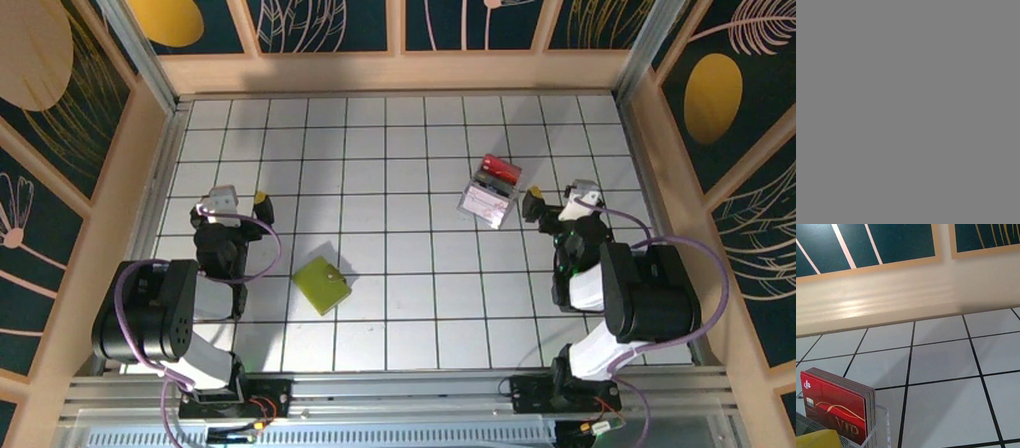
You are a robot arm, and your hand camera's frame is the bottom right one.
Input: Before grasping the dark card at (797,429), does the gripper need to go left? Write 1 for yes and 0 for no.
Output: 1
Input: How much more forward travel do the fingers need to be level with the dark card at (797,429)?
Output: 6.7 centimetres.
